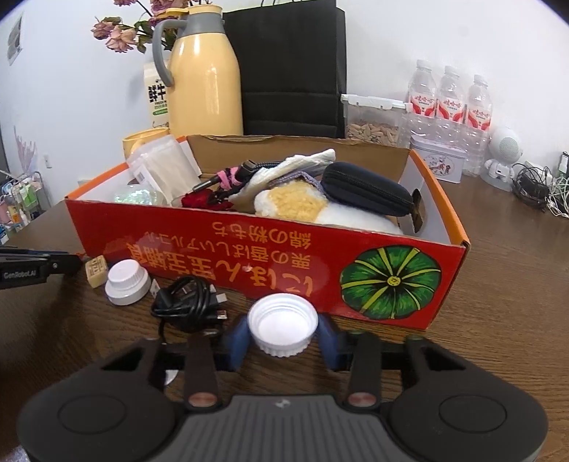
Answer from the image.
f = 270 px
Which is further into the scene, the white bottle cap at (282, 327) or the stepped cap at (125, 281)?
It's the stepped cap.
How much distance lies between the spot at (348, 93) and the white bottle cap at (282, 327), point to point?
roughly 22.1 inches
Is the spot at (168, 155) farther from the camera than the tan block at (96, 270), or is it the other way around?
Looks like the spot at (168, 155).
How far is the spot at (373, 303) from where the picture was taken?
About 6.2 inches.
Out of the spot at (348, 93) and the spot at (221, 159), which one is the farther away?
Looks like the spot at (348, 93).
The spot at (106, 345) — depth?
The spot at (106, 345) sits about 5.8 inches away.
